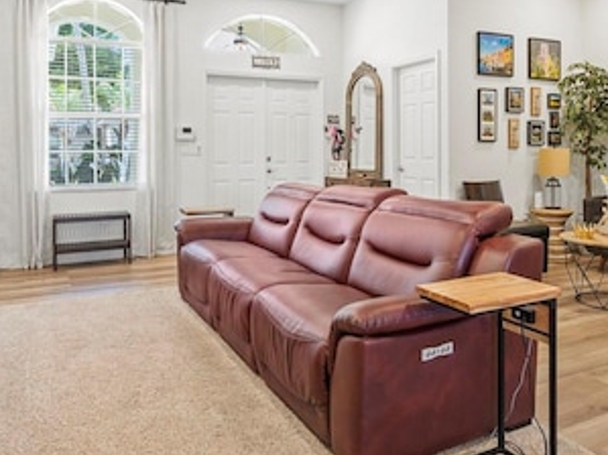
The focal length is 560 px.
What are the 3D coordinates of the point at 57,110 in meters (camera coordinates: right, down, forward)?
(-2.67, -1.30, 6.06)

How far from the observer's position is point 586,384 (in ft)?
9.72

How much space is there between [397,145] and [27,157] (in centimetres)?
401

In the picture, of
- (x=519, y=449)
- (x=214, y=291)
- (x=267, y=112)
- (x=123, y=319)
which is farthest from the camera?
(x=267, y=112)

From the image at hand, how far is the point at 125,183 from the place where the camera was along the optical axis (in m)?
6.44

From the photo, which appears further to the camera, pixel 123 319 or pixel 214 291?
pixel 123 319

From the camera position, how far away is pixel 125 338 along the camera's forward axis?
3.74 meters

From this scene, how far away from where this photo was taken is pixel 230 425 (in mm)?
2599

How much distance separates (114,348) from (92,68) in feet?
12.5

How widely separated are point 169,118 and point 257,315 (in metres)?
4.19

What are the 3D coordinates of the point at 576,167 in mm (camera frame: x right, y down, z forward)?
(3214, -735, 6492)

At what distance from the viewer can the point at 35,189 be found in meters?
5.88

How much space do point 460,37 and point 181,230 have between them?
3403 millimetres

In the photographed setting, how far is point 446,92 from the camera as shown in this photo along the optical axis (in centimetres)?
553

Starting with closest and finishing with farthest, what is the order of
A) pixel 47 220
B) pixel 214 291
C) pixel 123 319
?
pixel 214 291 → pixel 123 319 → pixel 47 220

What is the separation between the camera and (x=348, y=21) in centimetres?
713

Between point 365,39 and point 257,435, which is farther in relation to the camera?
point 365,39

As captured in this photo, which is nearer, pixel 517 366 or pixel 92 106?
pixel 517 366

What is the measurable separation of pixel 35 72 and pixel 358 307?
5.10 m

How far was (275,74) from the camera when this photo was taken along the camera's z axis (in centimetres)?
697

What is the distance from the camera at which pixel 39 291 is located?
4967mm

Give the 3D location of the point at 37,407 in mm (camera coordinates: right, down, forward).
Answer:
(-1245, 816, 2805)

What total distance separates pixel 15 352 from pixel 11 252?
280cm
